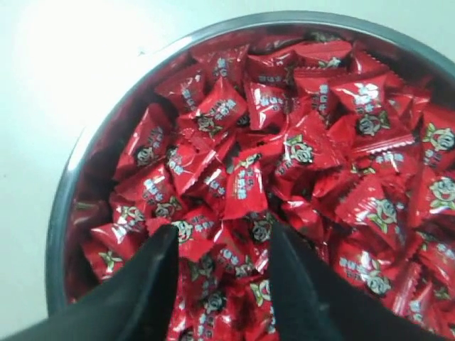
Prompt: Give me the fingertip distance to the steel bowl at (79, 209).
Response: The fingertips are 93 mm from the steel bowl at (79, 209).

